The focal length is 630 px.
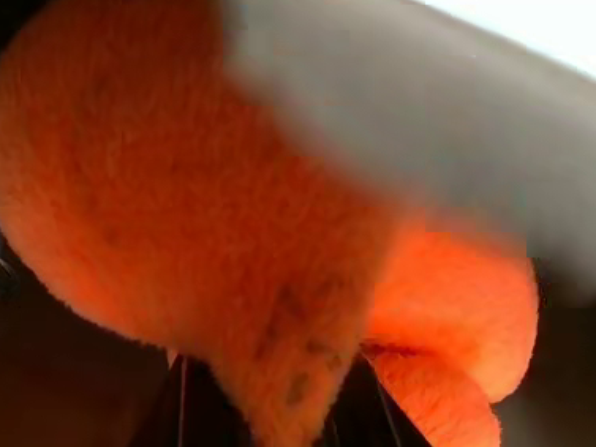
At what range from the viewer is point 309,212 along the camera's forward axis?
68 mm

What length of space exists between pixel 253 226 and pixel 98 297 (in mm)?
24

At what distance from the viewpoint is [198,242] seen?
0.070 metres

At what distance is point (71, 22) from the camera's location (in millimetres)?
76

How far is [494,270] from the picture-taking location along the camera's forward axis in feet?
0.333

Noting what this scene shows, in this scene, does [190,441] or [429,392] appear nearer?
[190,441]

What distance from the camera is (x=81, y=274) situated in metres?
0.079

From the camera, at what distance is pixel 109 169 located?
2.87 inches

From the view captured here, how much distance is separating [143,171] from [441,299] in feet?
0.164

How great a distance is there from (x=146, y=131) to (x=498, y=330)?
0.065m

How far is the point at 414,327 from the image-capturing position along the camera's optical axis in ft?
0.322

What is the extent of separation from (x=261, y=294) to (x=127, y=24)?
3.7 centimetres

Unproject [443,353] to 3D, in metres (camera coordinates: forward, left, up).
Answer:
(0.104, -0.023, -0.021)

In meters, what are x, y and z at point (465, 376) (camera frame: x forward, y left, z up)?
(0.104, -0.027, -0.025)

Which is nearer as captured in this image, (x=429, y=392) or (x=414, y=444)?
(x=414, y=444)

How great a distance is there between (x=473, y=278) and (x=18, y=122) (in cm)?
6.9

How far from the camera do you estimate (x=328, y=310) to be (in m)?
0.066

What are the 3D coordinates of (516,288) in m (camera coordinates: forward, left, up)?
(0.104, -0.035, -0.011)

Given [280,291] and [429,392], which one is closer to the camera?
[280,291]

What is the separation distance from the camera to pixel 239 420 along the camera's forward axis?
6.5 centimetres
